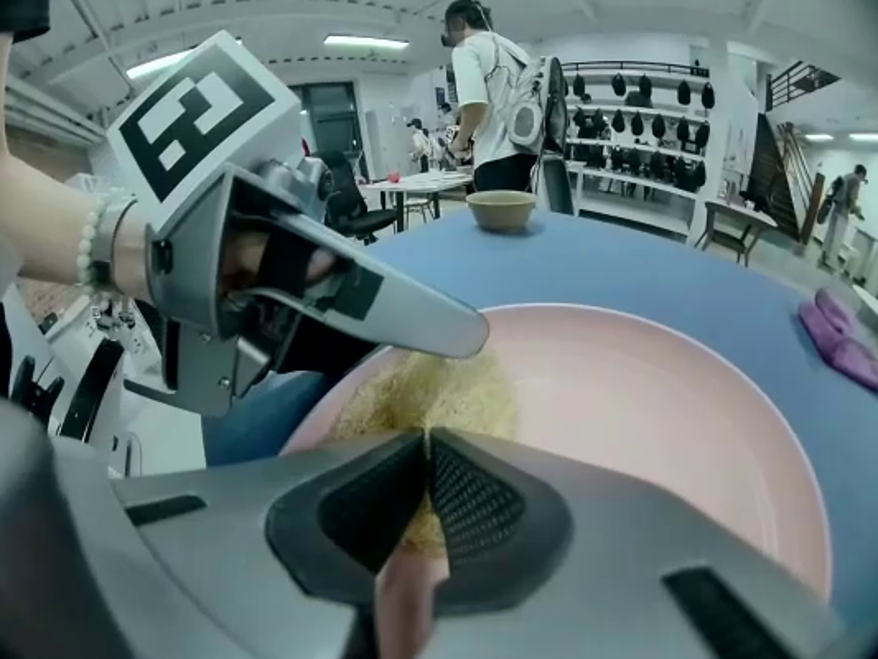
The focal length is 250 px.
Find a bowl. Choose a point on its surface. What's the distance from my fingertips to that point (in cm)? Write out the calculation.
Where the fingertips would meet: at (412, 423), depth ≈ 10.7 cm
Bowl: at (506, 210), depth ≈ 34.0 cm
Forward = object depth - fingertip depth = 34.0 - 10.7 = 23.3 cm
Right of the fingertips ≈ 12.2 cm
Down from the fingertips ≈ -19.4 cm
Straight-line distance = sqrt(forward^2 + right^2 + down^2) = sqrt(23.3^2 + 12.2^2 + (-19.4)^2) = 32.7 cm
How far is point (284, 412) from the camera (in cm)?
14.4
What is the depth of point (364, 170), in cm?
423.5
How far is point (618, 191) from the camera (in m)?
2.74
